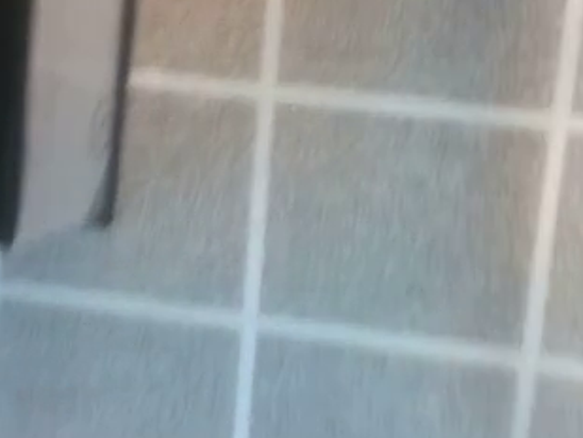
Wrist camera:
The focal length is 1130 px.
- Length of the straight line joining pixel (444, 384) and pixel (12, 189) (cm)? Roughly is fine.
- 8 centimeters
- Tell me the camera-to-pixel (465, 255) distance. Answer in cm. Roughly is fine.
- 19 centimeters
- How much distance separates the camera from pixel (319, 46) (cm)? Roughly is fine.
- 19 centimeters
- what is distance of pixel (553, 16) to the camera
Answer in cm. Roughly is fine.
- 18 centimeters
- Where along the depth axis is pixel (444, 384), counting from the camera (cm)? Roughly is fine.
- 19 centimeters
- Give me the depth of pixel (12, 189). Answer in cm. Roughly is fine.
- 16 centimeters
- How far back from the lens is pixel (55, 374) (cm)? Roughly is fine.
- 20 centimeters
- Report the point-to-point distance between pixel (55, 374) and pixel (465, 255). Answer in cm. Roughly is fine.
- 8 centimeters
